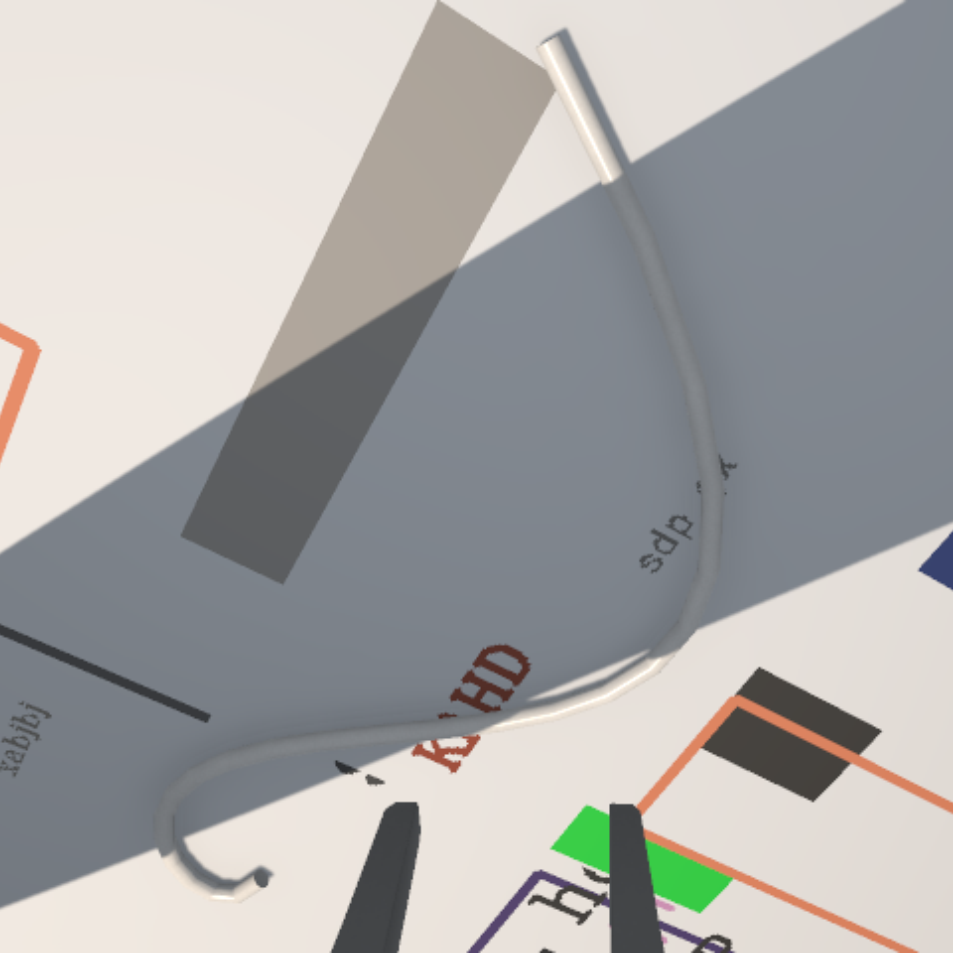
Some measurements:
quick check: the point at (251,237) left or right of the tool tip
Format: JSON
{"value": "left"}

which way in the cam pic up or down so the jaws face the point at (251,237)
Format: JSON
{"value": "up"}

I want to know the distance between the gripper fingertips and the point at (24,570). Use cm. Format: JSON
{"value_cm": 17}

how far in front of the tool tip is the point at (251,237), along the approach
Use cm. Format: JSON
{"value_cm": 10}

